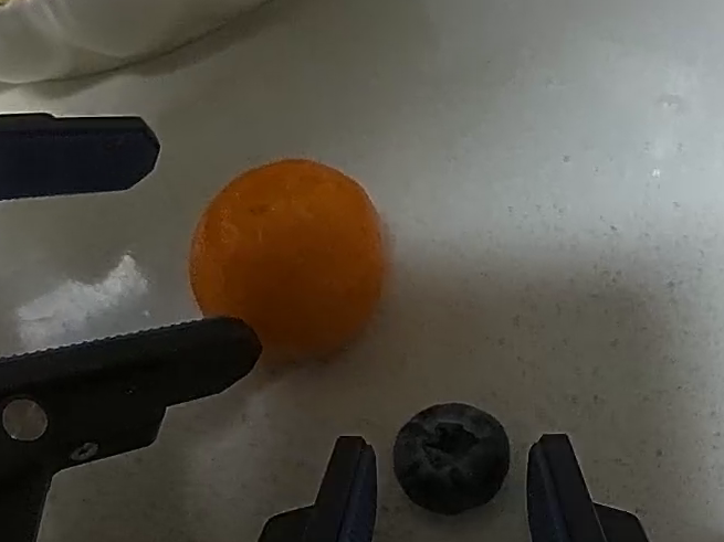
If the arm swaps the places of the blueberry and the tangerine at pixel (287, 258), which way does the blueberry travel in the image, right or left?
Left
Pick the item nearer the photo's right edge: the blueberry or the tangerine at pixel (287, 258)?
The blueberry
